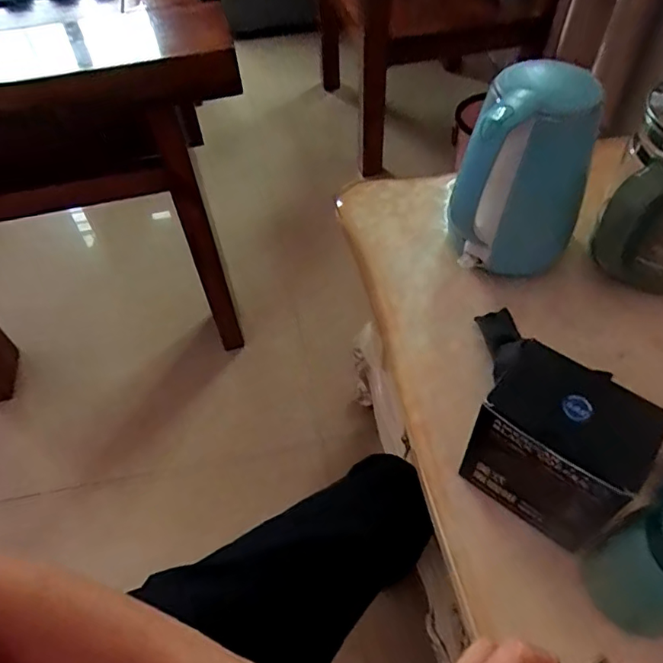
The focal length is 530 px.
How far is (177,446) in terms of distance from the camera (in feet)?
3.968

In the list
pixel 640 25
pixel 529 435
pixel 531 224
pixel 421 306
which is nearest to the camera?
pixel 529 435

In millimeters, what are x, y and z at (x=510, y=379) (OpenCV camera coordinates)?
(138, 37, 409)

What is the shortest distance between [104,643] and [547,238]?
565mm

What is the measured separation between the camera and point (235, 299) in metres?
1.438

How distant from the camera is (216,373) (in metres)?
1.358

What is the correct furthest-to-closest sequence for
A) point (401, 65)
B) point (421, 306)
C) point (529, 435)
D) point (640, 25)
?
point (401, 65) > point (640, 25) > point (421, 306) > point (529, 435)

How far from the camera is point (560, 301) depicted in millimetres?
646

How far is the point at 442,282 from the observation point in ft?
2.229

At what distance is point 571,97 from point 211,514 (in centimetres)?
100.2

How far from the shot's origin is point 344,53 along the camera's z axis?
2246 millimetres

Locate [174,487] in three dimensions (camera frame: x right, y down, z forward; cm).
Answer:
(-33.9, 33.6, 114.3)

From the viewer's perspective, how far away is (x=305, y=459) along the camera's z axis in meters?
1.158

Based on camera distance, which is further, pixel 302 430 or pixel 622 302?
pixel 302 430

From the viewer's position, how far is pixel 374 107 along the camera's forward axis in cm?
183.2

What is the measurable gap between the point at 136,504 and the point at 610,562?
94.0 cm

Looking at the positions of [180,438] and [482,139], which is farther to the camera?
[180,438]

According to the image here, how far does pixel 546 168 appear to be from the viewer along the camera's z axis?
1.821 feet

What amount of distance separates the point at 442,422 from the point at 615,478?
0.201m

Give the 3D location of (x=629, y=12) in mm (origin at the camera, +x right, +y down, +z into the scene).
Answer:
(787, -843, 1401)

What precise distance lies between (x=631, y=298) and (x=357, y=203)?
400 mm

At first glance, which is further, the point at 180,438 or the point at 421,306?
the point at 180,438

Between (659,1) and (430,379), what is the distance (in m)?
1.437
